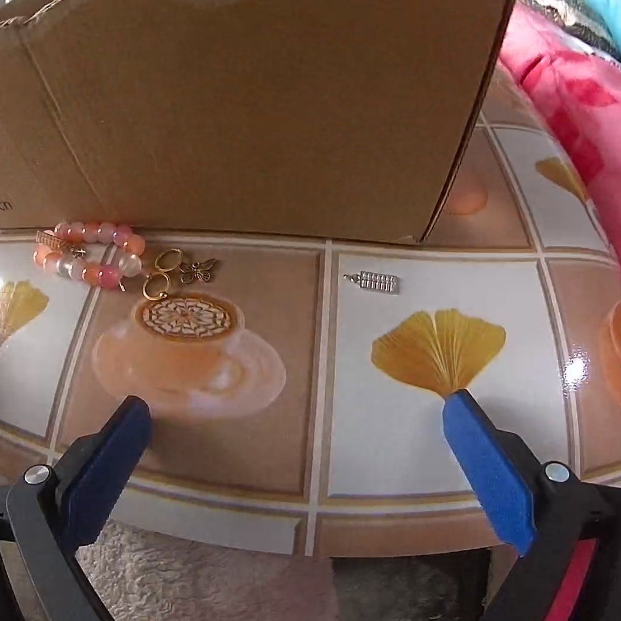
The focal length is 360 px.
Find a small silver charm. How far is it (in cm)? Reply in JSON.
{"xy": [374, 282], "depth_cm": 13.7}
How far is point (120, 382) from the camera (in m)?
0.120
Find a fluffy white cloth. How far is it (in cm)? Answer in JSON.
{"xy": [182, 587], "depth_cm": 8.9}
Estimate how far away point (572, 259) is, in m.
0.132
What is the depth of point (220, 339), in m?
0.128
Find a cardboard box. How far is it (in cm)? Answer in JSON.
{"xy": [211, 87], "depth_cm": 8.8}
